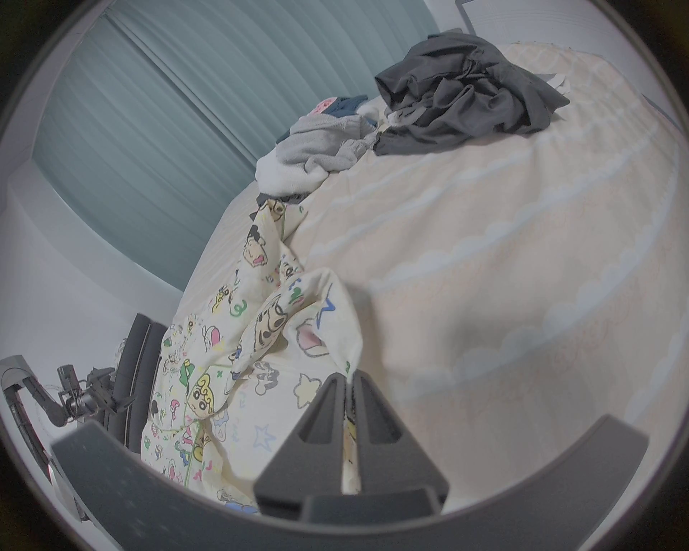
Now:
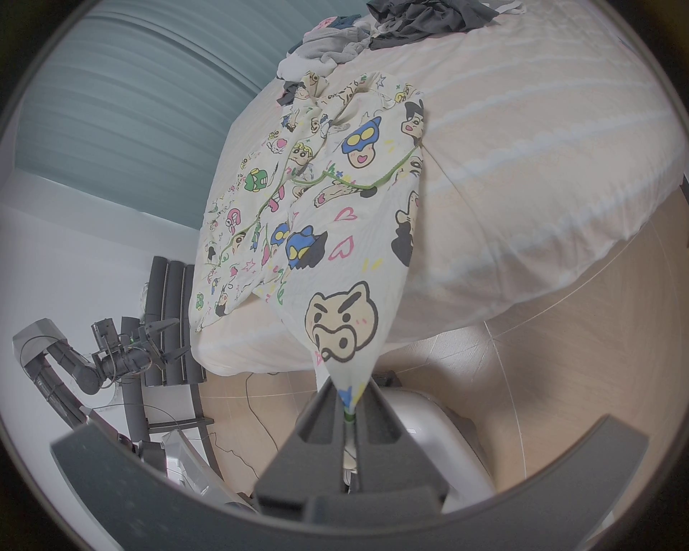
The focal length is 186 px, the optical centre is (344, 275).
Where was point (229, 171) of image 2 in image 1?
[198, 286]
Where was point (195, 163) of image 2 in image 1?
[193, 229]
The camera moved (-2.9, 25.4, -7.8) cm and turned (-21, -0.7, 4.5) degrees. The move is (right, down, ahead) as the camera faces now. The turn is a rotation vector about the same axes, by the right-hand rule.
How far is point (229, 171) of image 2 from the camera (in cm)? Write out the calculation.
Same point in image 1: (198, 286)
Lens distortion: too large to triangulate
Depth by eye ≈ 52.2 cm
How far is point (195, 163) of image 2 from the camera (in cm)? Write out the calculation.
Same point in image 1: (193, 229)
Lens distortion: too large to triangulate
Depth by eye ≈ 124.9 cm
